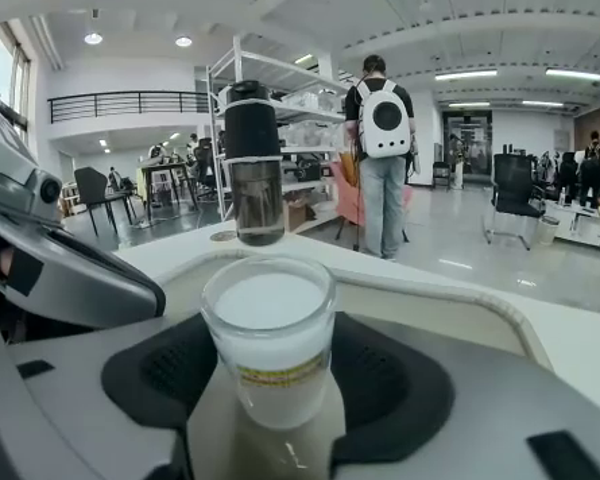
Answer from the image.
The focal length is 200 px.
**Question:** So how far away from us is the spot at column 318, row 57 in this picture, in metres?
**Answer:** 2.662 m

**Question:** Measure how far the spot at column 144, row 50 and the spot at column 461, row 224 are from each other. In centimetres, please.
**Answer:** 946.6 cm

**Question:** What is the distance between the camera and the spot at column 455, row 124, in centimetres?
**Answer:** 504.7 cm

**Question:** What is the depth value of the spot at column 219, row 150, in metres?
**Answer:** 1.977 m

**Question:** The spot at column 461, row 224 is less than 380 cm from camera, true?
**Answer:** Yep

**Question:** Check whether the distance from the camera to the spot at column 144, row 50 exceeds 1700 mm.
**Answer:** Yep

